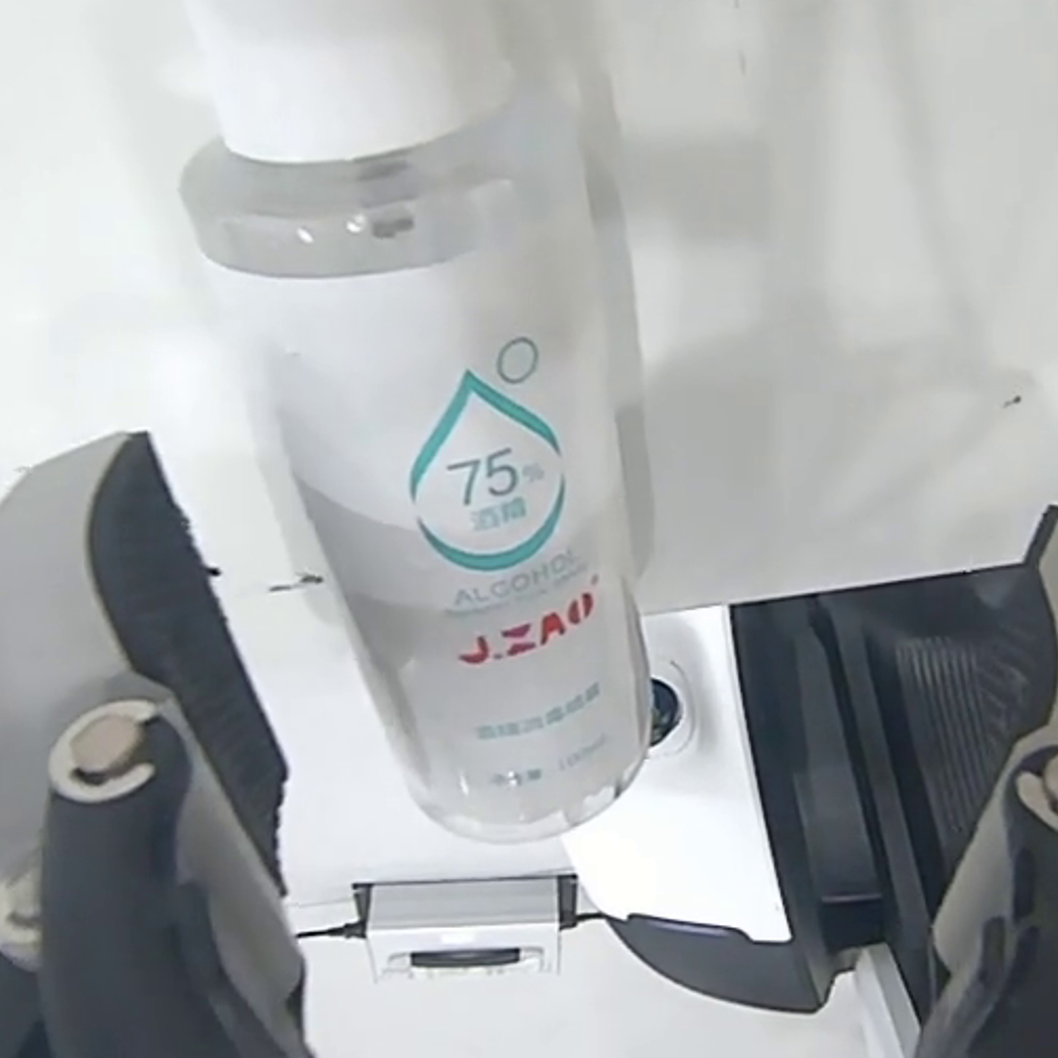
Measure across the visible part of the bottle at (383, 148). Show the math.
Physical span ≈ 3.4 cm
Edges: (193, 217), (539, 92)
Span in pixels = √((539 − 193)² + (217 − 92)²) = 368 px
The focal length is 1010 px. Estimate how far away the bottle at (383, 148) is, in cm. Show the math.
Depth = focal length × physical span / span in pixels = 1010 × 3.4 / 368 = 9.3 cm
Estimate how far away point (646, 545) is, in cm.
16.0
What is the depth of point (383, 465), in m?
0.100
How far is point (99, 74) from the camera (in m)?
0.111
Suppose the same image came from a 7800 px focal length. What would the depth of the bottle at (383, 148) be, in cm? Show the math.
Depth = focal length × physical span / span in pixels = 7800 × 3.4 / 368 = 72.1 cm
